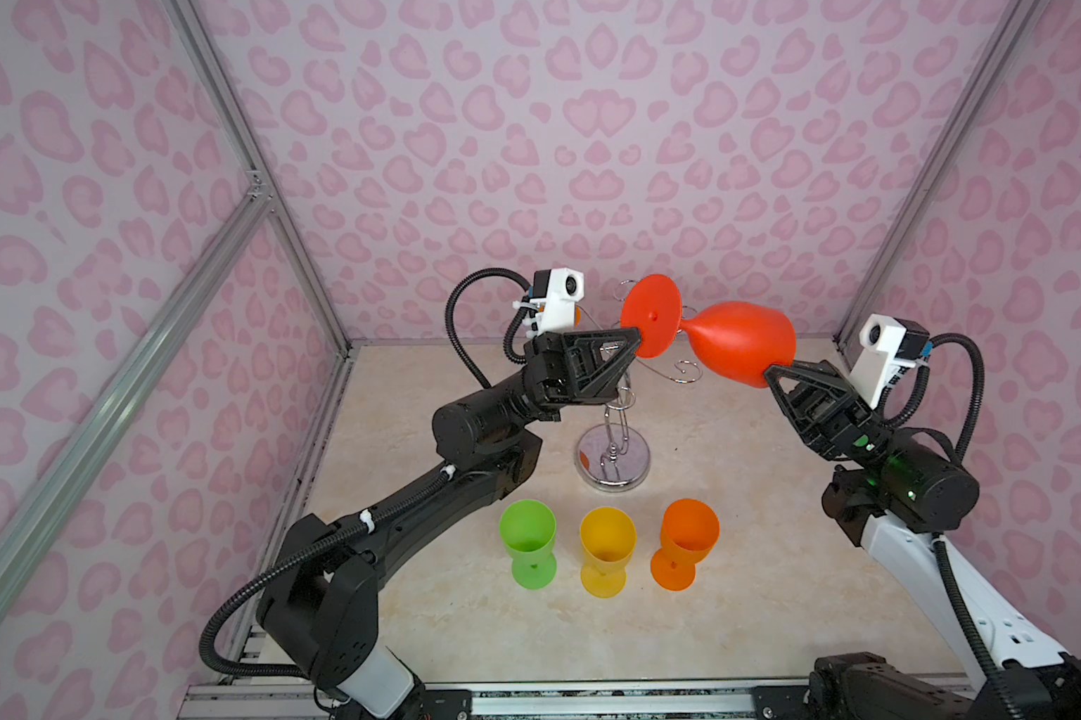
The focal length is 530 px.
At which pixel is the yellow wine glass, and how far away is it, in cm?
(608, 536), 81.3 cm
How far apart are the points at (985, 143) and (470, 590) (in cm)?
111.6
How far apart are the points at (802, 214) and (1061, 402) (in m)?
0.52
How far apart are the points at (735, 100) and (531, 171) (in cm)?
36.5
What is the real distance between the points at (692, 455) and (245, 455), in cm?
81.9
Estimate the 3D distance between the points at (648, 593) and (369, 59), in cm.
95.8
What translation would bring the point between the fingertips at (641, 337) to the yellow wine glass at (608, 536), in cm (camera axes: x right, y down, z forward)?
-0.3, 27.9, 33.0
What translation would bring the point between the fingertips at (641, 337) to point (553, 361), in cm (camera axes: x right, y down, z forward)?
-8.1, 2.1, 2.4
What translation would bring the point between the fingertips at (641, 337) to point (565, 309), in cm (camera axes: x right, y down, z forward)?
-6.9, -3.3, 5.2
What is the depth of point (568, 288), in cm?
53.6
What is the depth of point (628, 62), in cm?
83.0
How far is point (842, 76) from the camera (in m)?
0.84
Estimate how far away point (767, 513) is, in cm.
95.4
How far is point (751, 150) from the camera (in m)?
0.94
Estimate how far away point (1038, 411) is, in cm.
77.6
